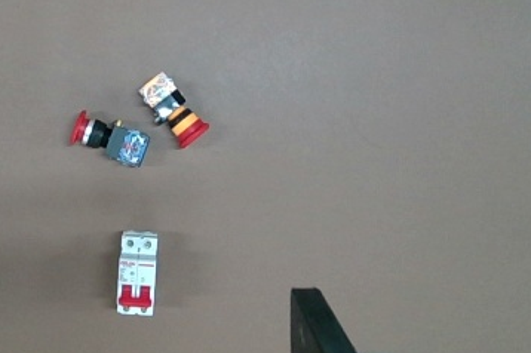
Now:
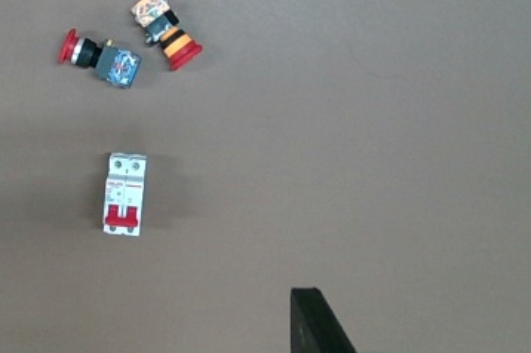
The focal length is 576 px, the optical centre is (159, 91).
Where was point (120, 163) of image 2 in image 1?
[132, 242]
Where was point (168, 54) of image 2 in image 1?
[176, 132]
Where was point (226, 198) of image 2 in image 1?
[238, 273]
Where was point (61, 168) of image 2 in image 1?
[73, 248]
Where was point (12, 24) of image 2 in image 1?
[25, 107]
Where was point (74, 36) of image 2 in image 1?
[85, 117]
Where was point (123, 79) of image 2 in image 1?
[133, 158]
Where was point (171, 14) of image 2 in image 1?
[178, 94]
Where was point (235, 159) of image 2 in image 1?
[245, 234]
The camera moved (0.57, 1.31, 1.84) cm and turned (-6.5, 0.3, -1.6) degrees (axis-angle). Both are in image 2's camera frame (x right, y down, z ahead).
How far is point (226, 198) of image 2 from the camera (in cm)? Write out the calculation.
Match in image 1: (238, 273)
Lens distortion: small
Corrected for the turn = (238, 273) rotated by (6.5, -0.3, 1.6) degrees = (229, 205)
Shift in y = 205 − 198 = 7 px, too small to triangulate
Depth by eye ≈ 60.5 cm
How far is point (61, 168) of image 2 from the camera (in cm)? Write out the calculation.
Match in image 1: (73, 248)
Lens distortion: small
Corrected for the turn = (73, 248) rotated by (6.5, -0.3, 1.6) degrees = (69, 177)
Shift in y = 177 − 168 = 9 px, too small to triangulate
Depth by eye ≈ 60.2 cm
